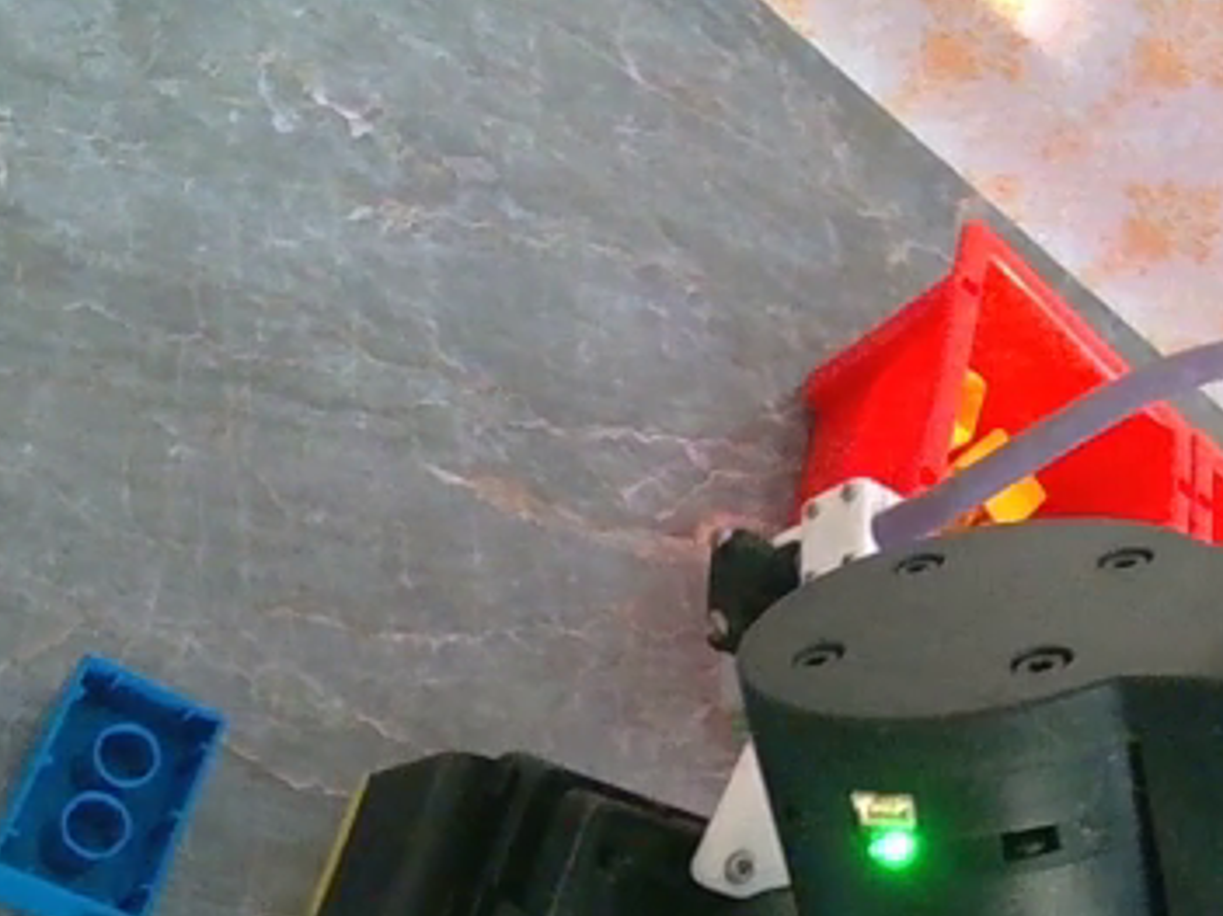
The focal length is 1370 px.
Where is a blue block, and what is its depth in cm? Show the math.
Position in the image: (74, 858)
Edges: (26, 769), (176, 842)
Size in pixels = sqrt((176 - 26)**2 + (842 - 769)**2) = 167 px
Actual size ~ 3.4 cm
Depth = focal length * actual size / size in pixels = 1370 * 3.4 / 167 = 27.9 cm
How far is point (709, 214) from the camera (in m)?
0.502
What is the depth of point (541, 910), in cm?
23.0
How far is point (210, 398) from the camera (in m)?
0.344
